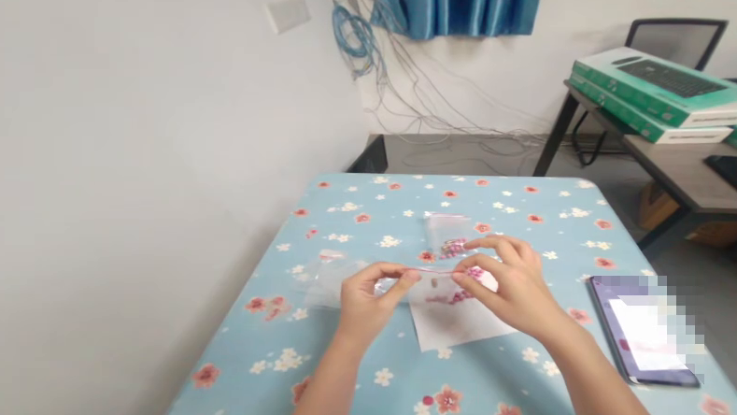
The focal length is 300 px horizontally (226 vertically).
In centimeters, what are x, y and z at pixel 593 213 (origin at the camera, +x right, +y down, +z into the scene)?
(41.1, 1.4, 48.1)

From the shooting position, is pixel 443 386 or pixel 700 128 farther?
pixel 700 128

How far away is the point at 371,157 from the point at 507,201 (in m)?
0.990

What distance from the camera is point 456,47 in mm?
1557

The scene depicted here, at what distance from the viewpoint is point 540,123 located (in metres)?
1.930

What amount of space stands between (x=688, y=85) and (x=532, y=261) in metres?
0.725

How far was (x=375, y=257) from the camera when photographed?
0.478 metres

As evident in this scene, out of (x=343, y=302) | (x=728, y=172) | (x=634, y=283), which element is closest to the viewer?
(x=343, y=302)

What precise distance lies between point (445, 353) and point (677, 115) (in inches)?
29.50

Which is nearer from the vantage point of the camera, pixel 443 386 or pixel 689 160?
pixel 443 386

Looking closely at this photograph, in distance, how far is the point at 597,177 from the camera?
1487 mm

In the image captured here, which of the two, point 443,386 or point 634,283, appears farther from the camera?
point 634,283

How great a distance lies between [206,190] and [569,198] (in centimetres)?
75.2

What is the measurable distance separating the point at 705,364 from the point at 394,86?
2.006 m

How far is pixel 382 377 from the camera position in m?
0.341

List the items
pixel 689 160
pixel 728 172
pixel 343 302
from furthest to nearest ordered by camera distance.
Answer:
pixel 689 160
pixel 728 172
pixel 343 302

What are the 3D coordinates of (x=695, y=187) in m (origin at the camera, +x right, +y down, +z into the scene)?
(0.546, -0.045, 0.406)

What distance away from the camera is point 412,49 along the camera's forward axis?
1.626 m

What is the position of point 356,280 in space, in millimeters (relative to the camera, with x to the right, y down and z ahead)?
(-10, 99, 314)

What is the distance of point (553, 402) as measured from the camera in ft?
0.931

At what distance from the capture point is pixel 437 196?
22.77 inches

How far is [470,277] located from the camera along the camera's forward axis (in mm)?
291

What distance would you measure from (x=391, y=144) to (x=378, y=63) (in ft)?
1.996
